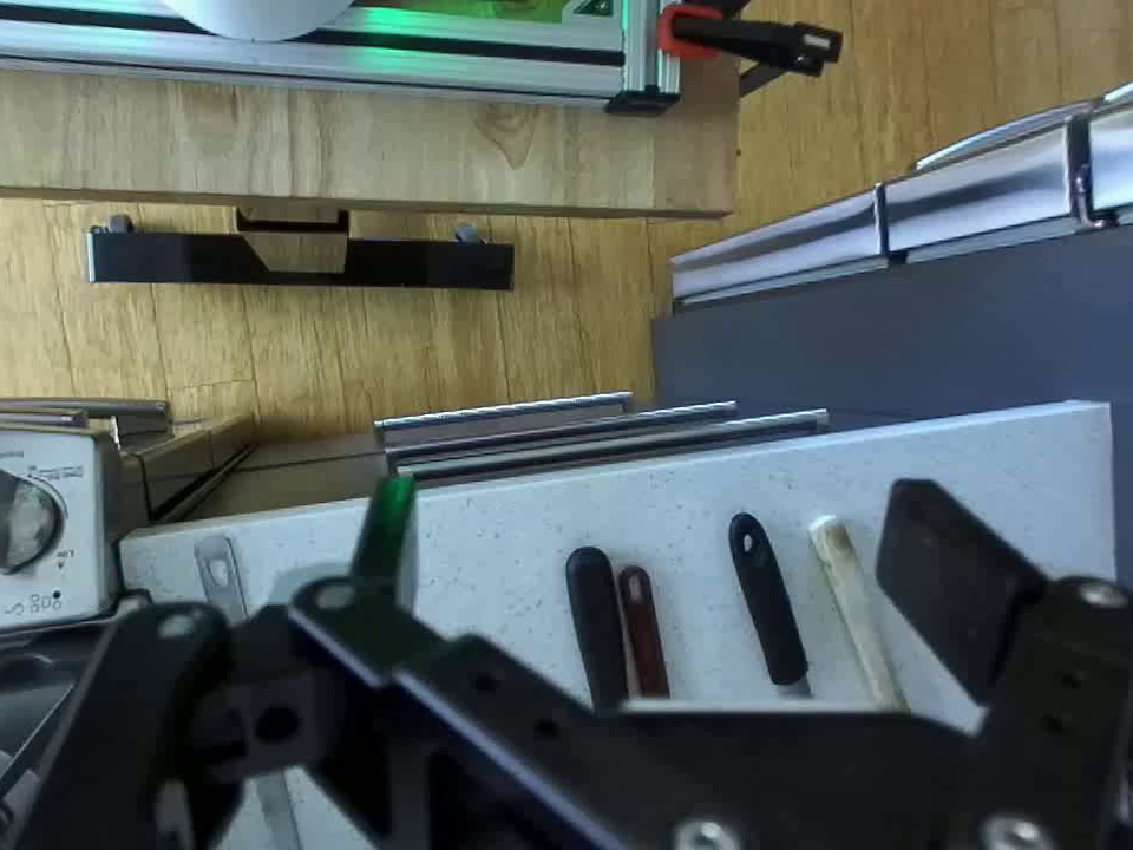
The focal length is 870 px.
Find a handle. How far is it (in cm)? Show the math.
Pixel: (757, 568)
Edge pixels: (738, 513), (795, 683)
Apparent size = sqrt((795 - 738)**2 + (683 - 513)**2) = 179 px
Real size ~ 11.8 cm
Distance from the camera = focal length * real size / apparent size = 870 * 11.8 / 179 = 57.4 cm
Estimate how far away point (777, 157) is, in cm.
143.5
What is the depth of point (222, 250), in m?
1.306
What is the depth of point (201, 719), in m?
0.100
